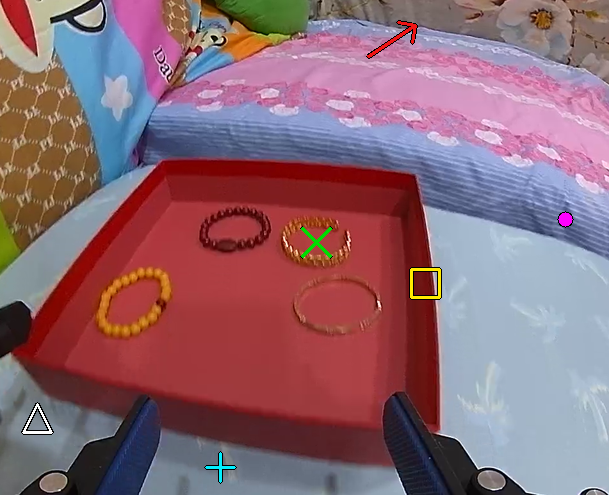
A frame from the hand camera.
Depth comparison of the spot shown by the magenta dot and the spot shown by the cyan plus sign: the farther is the spot shown by the magenta dot.
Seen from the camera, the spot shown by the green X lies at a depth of thirty-four centimetres.
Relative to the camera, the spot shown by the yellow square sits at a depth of twenty-four centimetres.
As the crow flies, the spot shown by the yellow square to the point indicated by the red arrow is one hundred four centimetres.
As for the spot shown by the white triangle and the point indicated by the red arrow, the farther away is the point indicated by the red arrow.
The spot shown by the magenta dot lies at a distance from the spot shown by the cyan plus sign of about forty-one centimetres.
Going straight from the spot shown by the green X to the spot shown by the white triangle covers twenty-six centimetres.
